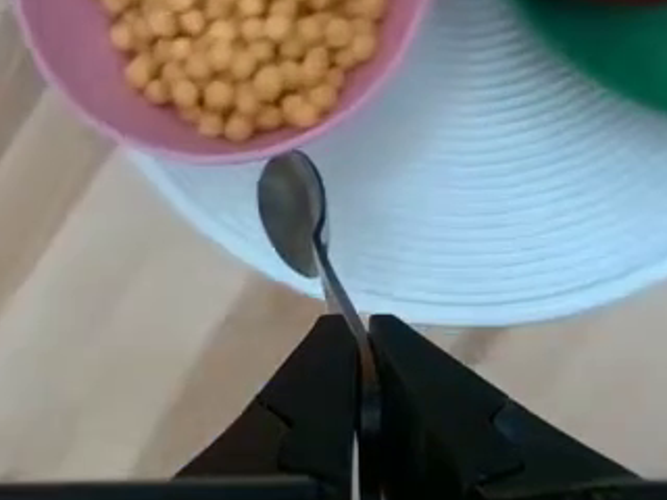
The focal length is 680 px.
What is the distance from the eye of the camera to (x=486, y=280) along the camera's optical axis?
30.0 centimetres

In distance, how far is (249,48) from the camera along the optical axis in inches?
10.61

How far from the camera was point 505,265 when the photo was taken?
0.30m

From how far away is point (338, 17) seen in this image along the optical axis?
0.27 m

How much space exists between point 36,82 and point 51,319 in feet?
0.37

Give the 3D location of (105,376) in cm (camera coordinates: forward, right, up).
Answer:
(31.2, -10.7, -5.9)

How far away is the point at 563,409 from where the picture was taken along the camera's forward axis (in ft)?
0.99

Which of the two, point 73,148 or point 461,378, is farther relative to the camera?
point 73,148

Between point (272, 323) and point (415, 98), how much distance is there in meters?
0.12

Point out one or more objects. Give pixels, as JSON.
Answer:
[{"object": "spoon", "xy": [297, 217]}]

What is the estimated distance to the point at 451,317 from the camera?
301 millimetres

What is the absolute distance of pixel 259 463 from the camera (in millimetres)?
62

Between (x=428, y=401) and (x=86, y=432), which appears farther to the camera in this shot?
(x=86, y=432)

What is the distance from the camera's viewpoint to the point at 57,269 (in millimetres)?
311

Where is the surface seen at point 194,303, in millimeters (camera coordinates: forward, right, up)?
(309, -64, -24)

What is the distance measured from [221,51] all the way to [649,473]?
0.26 m

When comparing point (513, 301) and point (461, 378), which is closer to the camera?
point (461, 378)

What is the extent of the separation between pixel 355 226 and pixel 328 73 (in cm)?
6.9
